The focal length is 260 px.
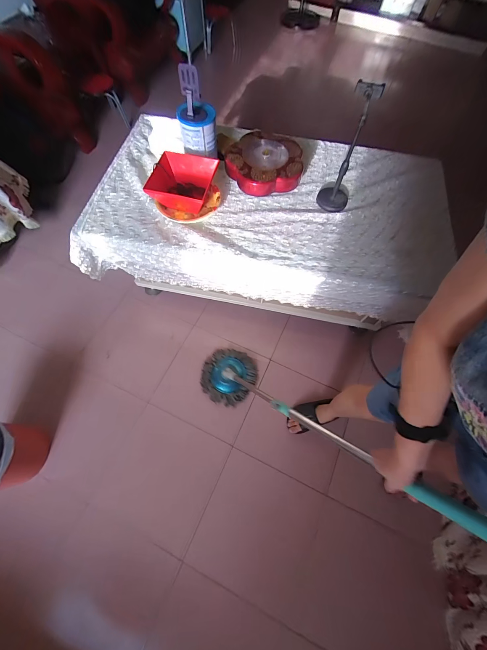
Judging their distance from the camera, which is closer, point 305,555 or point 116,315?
point 305,555

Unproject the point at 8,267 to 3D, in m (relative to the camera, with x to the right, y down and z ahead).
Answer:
(-1.256, -0.309, 1.398)

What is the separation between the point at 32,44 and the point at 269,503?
2.576 m

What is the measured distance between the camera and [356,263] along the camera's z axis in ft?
2.879

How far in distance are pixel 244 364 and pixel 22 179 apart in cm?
153.0

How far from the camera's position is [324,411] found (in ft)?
3.605

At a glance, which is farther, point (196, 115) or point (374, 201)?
point (374, 201)

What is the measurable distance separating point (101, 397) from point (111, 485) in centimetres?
36.2

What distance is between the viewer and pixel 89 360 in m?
1.281

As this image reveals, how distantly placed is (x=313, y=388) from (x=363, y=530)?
0.587 meters

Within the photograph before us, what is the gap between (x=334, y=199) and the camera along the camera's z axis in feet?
3.175

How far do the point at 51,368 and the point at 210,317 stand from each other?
795 millimetres

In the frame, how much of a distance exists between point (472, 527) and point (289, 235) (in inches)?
32.63

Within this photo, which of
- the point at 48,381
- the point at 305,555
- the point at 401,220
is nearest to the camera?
the point at 401,220

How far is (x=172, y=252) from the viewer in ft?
2.903

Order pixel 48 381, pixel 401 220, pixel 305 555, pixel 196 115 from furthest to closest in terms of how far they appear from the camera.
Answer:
pixel 48 381, pixel 305 555, pixel 401 220, pixel 196 115

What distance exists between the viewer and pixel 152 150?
3.483 feet

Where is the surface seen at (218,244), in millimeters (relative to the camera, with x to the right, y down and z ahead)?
(-85, -270, 879)

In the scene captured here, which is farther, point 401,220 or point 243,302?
point 243,302

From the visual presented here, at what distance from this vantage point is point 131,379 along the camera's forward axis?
1.227m

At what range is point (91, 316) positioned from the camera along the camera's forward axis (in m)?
1.349

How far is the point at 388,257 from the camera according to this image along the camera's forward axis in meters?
0.893

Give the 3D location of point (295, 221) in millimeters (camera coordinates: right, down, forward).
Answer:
(186, -372, 945)
